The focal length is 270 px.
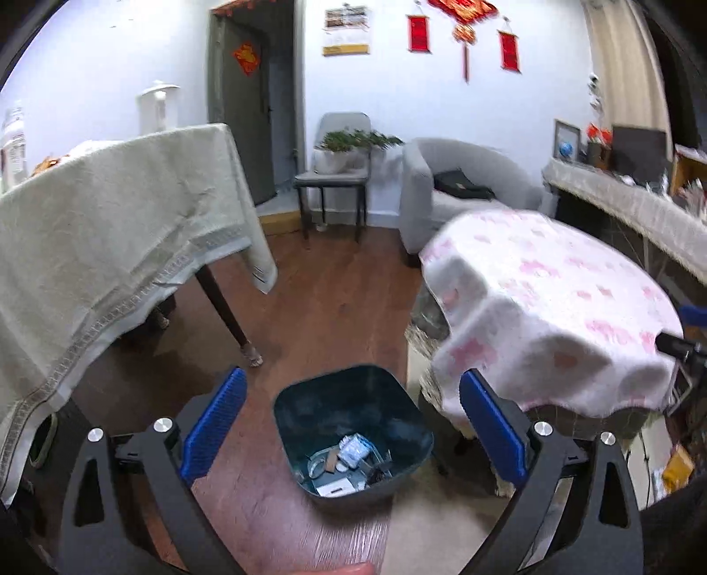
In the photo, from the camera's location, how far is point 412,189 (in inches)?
44.81

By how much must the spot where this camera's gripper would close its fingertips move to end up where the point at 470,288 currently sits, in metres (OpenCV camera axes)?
(0.148, -0.040, 0.181)

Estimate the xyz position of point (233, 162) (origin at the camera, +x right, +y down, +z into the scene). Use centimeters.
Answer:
(-25.6, -28.4, 50.6)

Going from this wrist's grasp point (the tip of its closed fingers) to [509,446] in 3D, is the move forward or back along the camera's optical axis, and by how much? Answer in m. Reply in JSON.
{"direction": "back", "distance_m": 0.068}

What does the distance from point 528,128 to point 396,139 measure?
0.960 m

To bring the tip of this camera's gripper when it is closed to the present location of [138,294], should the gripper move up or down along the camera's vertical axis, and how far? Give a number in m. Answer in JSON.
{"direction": "up", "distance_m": 0.032}

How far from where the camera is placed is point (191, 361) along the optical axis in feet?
2.781

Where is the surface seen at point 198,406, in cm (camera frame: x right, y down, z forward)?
(-5.1, 3.8, 7.5)

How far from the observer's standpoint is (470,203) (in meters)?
1.217

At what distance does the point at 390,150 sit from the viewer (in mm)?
1620

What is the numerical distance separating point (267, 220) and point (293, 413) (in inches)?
63.17

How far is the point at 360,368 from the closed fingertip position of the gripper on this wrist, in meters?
0.380

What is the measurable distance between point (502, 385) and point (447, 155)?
1.615 metres

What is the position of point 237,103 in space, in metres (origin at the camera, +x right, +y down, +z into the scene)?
(-1.036, -1.729, 1.872)

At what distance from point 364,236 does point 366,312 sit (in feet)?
2.611

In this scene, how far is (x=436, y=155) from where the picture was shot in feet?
4.814

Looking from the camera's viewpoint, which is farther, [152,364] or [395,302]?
[395,302]

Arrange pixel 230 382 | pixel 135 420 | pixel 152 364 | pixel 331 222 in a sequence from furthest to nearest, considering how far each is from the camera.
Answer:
pixel 331 222
pixel 152 364
pixel 135 420
pixel 230 382

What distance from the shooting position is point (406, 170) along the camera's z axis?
47.44 inches

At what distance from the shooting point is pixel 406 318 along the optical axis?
105.8 cm

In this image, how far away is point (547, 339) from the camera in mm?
216

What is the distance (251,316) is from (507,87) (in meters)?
2.055

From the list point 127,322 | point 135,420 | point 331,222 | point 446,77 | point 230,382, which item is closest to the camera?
point 230,382

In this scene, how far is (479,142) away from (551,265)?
158.8 cm

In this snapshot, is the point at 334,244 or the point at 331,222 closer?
the point at 334,244

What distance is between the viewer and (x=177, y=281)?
426 mm

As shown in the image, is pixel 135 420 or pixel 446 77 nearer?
pixel 135 420
